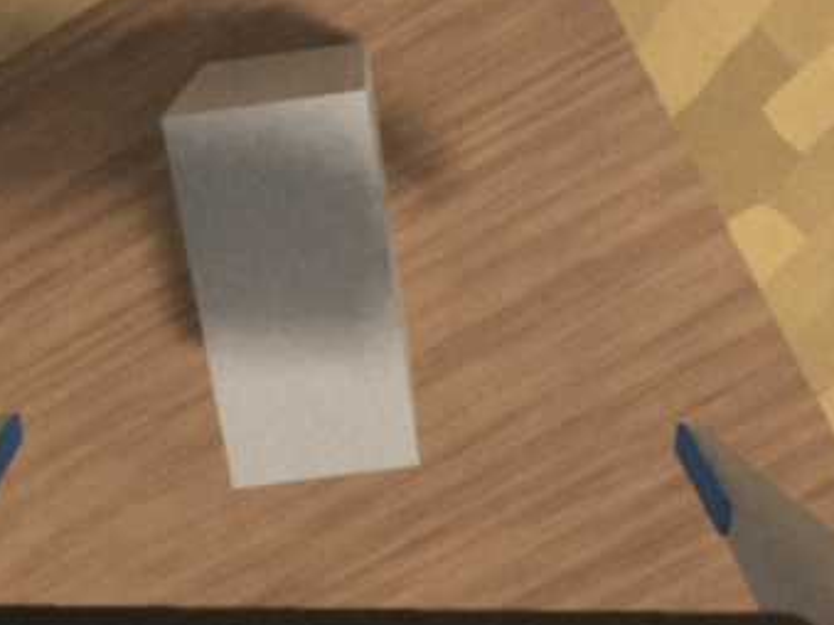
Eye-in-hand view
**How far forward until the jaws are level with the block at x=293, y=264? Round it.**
Approx. 4 centimetres.

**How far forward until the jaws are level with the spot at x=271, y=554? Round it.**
Approx. 9 centimetres.

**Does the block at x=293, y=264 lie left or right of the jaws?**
Left.

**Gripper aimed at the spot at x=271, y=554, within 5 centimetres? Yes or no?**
No.

